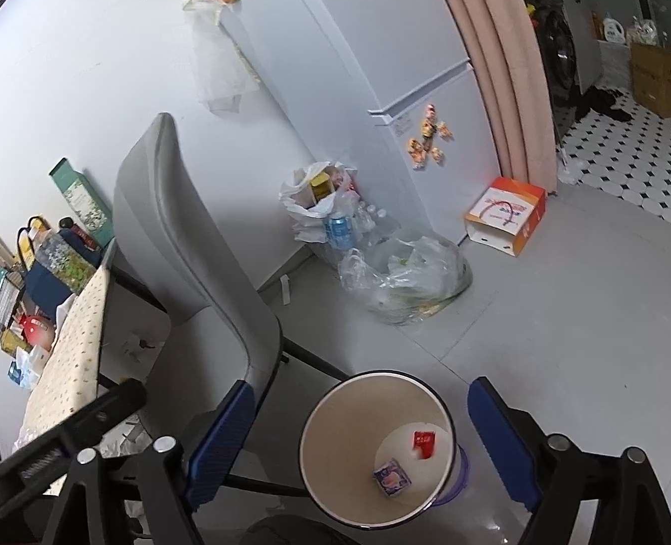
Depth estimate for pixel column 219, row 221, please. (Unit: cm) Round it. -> ~114 cm.
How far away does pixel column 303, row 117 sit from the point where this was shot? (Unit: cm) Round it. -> ~98 cm.
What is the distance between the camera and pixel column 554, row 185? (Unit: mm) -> ~917 mm.
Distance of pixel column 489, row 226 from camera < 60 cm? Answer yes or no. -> No.
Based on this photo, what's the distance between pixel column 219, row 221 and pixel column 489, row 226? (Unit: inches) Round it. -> ~39 in.
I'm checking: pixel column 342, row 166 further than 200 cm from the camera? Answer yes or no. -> No.
